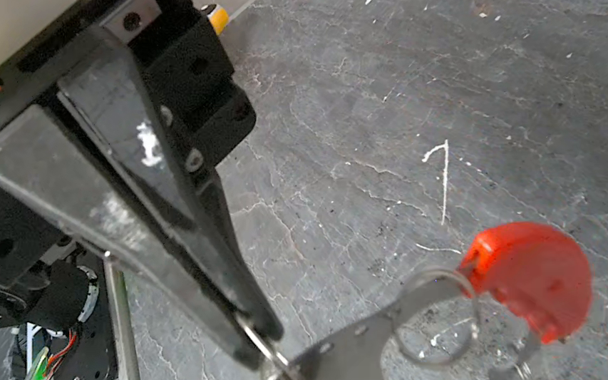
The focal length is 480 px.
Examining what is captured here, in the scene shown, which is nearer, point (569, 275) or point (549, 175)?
point (569, 275)

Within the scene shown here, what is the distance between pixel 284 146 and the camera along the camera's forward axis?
1.577ft

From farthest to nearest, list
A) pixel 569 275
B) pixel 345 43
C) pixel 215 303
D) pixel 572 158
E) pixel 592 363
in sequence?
pixel 345 43, pixel 572 158, pixel 592 363, pixel 569 275, pixel 215 303

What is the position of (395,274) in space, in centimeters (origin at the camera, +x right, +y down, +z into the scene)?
(6.6, 5.8, 37.3)

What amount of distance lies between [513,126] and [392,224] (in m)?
0.118

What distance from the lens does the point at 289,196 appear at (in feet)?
1.482

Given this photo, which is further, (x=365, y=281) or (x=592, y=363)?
(x=365, y=281)

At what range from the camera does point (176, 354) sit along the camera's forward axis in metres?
0.433

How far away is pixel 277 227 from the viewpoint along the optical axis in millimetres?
443

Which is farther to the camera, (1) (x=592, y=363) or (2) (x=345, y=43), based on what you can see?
(2) (x=345, y=43)

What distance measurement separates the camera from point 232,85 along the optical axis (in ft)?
0.573

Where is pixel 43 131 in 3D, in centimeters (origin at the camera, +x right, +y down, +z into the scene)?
(-6.5, -1.4, 11.5)

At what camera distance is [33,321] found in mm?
461

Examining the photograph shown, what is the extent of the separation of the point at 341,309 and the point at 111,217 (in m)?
0.290

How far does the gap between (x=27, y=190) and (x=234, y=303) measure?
0.057 meters

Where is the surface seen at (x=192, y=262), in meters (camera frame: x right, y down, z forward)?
(-0.026, 0.015, 0.111)

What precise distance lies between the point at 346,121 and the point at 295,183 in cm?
7.4

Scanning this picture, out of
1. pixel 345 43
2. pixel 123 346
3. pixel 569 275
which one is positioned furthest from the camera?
pixel 345 43

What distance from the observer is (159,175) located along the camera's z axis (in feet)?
0.370

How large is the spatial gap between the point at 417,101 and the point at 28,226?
1.150ft

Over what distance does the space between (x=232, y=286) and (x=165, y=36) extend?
0.084 metres

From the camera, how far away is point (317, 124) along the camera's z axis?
47.5cm

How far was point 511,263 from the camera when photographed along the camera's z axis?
0.146 meters
